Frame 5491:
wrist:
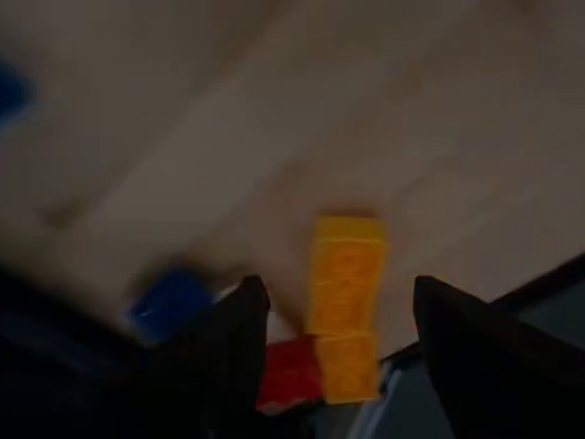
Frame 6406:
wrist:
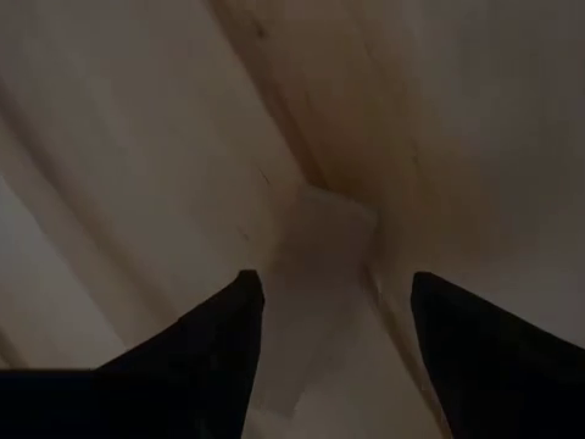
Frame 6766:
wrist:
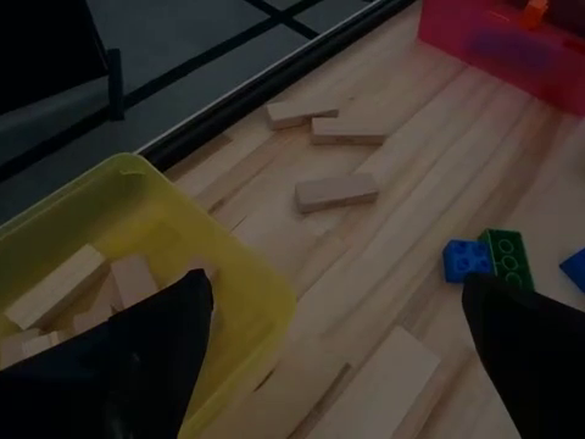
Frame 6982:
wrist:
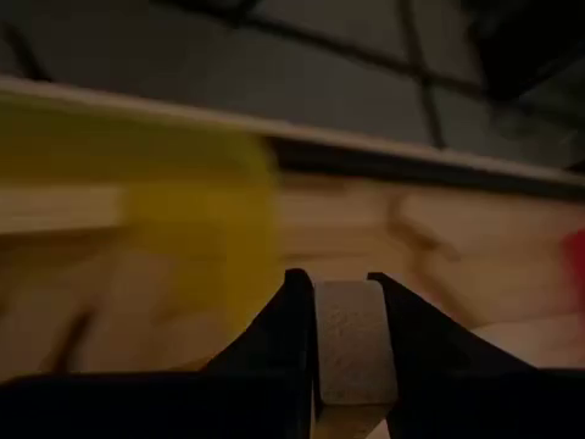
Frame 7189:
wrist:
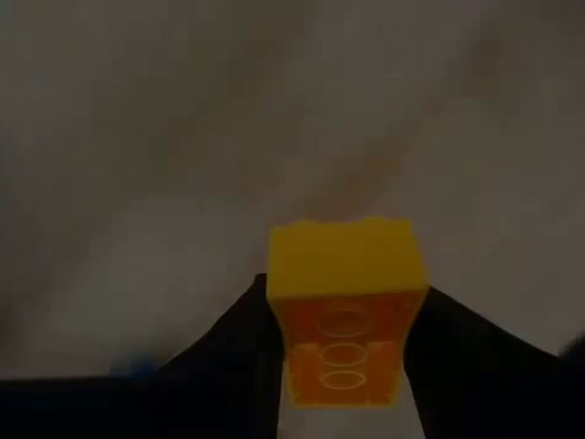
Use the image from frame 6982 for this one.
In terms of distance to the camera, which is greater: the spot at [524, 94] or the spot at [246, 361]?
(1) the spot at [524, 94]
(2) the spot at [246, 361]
1
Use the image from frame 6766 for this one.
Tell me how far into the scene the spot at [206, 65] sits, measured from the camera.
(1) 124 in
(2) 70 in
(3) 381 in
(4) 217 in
2
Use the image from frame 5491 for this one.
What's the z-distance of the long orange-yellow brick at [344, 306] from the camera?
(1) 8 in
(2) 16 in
1
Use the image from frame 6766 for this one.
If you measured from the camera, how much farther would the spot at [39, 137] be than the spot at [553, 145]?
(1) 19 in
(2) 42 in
2
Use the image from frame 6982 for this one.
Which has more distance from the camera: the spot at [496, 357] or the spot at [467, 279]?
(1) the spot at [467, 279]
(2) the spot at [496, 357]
1
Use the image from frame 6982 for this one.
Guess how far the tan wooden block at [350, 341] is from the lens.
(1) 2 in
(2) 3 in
2
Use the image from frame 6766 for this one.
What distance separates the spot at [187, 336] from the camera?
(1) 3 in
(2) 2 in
1
